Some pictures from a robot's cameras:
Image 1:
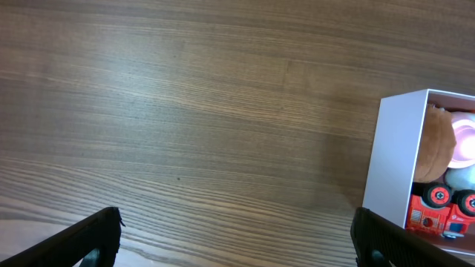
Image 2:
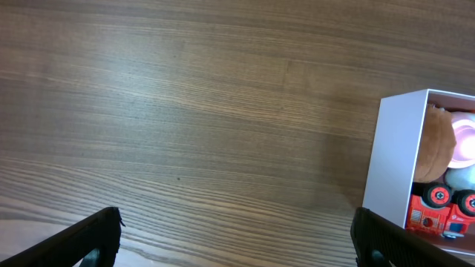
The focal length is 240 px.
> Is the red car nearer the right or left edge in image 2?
right
